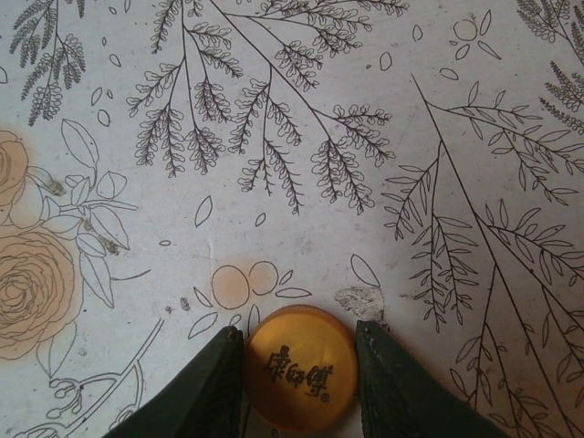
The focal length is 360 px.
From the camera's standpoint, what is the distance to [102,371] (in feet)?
0.323

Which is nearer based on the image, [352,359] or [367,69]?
[352,359]

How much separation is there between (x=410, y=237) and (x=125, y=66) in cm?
10.8

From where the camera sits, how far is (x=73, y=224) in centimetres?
10.8

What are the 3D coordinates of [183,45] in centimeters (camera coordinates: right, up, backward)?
(-3.7, 6.0, -12.0)

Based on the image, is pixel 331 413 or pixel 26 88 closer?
pixel 331 413

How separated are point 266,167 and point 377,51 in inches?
2.11

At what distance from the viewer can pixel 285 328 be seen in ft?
0.292

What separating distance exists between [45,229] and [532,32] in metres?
0.168

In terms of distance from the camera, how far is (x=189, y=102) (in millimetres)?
115

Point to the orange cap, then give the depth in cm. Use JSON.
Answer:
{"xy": [301, 381], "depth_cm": 8.7}

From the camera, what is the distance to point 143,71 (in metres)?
0.118

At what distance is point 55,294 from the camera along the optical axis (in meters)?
0.104

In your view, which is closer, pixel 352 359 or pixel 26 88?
pixel 352 359

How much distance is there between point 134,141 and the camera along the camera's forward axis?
11.3 cm

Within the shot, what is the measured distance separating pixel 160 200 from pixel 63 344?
4.9 cm

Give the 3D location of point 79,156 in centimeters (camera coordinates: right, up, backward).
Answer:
(-6.8, 2.1, -11.3)

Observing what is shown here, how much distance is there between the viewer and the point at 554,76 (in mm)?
112
